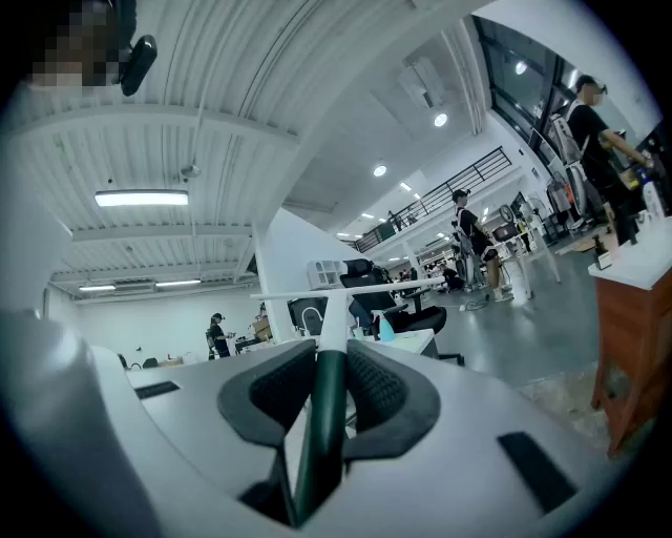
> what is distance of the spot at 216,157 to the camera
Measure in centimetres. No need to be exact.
About 133 cm
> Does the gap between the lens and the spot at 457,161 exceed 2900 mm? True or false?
True
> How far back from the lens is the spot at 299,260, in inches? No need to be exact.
About 143 in
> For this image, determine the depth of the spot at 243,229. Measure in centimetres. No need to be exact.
About 270 cm
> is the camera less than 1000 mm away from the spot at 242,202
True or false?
False
